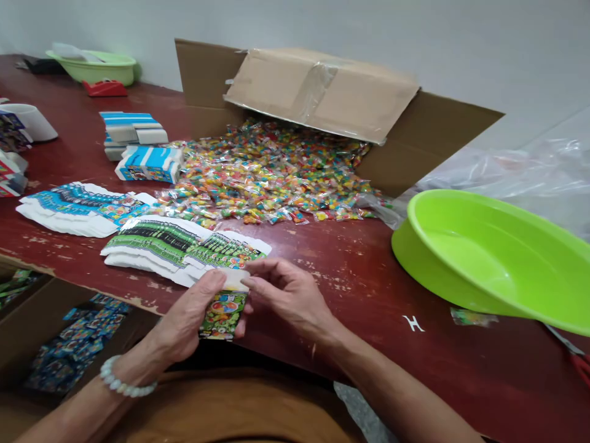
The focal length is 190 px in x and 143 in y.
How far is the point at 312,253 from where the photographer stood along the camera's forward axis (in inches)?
16.79

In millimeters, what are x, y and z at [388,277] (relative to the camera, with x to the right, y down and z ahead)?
(185, 154, 443)

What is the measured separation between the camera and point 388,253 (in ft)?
1.61

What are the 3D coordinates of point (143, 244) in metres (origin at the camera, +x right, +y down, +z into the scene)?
(-0.261, 0.053, 0.294)

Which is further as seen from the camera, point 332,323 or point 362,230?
point 362,230

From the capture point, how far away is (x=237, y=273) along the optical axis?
0.24m

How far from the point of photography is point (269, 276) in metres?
0.28

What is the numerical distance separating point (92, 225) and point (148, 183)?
0.648 ft

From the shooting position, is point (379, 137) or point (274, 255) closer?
point (274, 255)

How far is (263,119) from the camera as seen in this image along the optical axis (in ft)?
1.90

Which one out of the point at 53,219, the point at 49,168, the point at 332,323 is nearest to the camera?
the point at 332,323

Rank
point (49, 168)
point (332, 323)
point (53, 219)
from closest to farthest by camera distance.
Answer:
point (332, 323)
point (53, 219)
point (49, 168)

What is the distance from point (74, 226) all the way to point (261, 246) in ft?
1.16

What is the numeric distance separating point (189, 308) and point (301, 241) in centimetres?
29.0

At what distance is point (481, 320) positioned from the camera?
0.42 metres

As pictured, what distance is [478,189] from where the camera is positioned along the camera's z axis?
1.844ft

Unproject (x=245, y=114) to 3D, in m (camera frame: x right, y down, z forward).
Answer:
(-0.156, -0.438, 0.577)

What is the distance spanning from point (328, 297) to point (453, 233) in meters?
0.41

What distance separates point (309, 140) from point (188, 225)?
1.585 feet

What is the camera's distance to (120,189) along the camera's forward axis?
0.40 meters

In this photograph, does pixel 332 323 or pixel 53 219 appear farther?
pixel 53 219

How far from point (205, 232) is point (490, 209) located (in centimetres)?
66.5

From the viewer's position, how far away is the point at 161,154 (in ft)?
1.46
